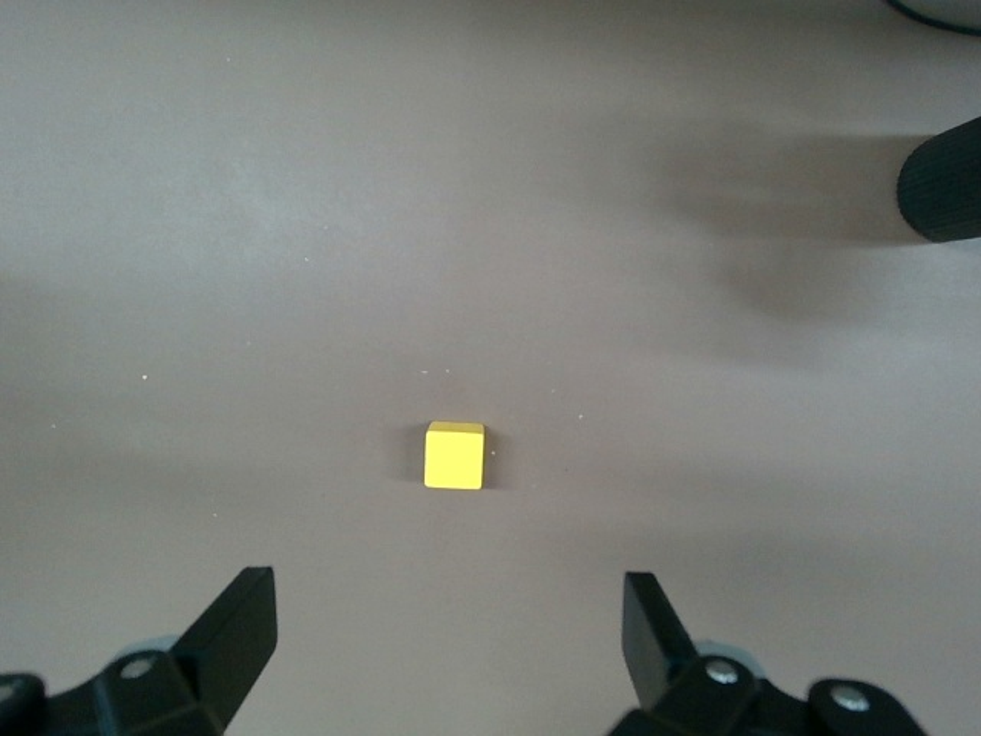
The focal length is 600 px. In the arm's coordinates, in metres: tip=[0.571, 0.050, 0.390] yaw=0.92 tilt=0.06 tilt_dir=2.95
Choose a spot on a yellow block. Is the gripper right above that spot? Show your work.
Yellow block: at (454, 443)
Going straight down, the gripper lands at: (490, 407)
Offset right in the image ≈ -0.030 m
Offset up in the image ≈ -0.024 m
Image right, in the arm's axes = (cos(yaw), sin(yaw)) = (cos(0.92), sin(0.92)) = (0.606, 0.796)
Image up, in the arm's axes = (-sin(yaw), cos(yaw)) = (-0.796, 0.606)
Move = offset right * image right + offset up * image up = -0.030 * (0.606, 0.796) + (-0.024) * (-0.796, 0.606) = (0.001, -0.038) m
New position = tip + move = (0.571, 0.050) + (0.001, -0.038) = (0.572, 0.012) m
Length of the move = sqrt(0.001^2 + (-0.038)^2) = 0.038 m
Lined up (within 0.02 m)? 0.038 >= 0.02, so no
